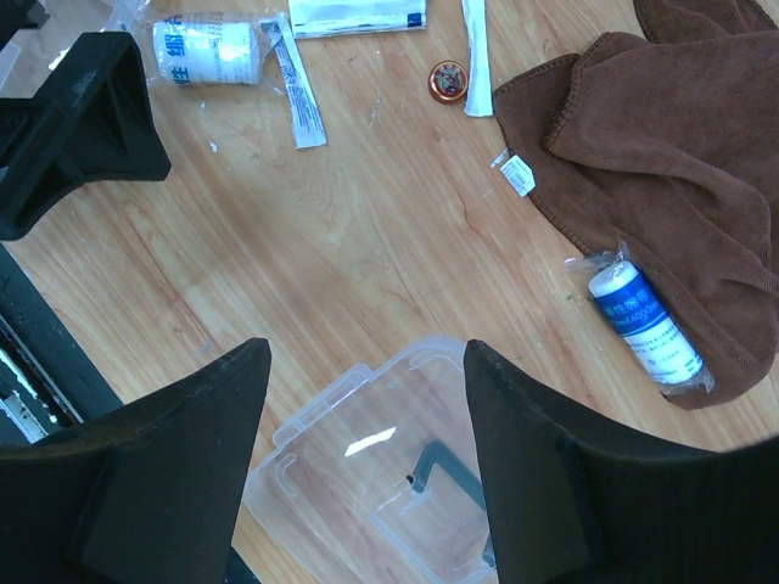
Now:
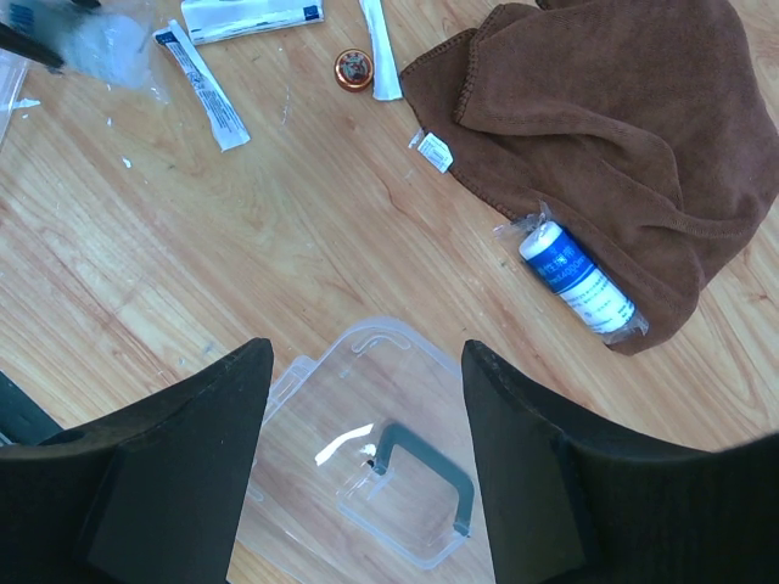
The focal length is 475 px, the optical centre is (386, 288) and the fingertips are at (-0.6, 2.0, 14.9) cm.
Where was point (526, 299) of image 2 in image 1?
[587, 336]
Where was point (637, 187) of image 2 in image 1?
[724, 239]
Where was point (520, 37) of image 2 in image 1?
[625, 68]
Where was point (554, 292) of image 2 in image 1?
[618, 334]
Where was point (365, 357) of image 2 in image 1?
[418, 371]
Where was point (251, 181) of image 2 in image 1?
[330, 180]
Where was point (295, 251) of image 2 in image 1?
[363, 255]
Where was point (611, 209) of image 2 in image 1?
[693, 258]
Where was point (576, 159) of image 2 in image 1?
[663, 202]
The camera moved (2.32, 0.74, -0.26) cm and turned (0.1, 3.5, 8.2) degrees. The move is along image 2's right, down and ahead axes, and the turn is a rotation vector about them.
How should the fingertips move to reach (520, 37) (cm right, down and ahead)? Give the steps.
In image 1: (625, 68)
Lens distortion: small
Without the rotation = (625, 68) rotated by (-0.1, -3.5, -8.2) degrees = (557, 46)
Parallax in x = 557 - 520 = 37 px
Pixels from centre = 557 - 386 = 171 px
Depth = (focal length * move right - pixels from centre * move ahead) / parallax = (475 * 2.32 - 171 * (-0.26)) / 37 = (1102 - (-44.46)) / 37 = 1146.46 / 37 = 31.0 cm
Right of the camera ≈ 8.9 cm
Down from the camera ≈ -16.6 cm
From the fingertips = (right, down, depth) - fingertips = (8.9, -16.6, 31.0) - (-0.6, 2.0, 14.9) = (9.5, -18.6, 16.1) cm
If I closed now, would that point be between the fingertips? no
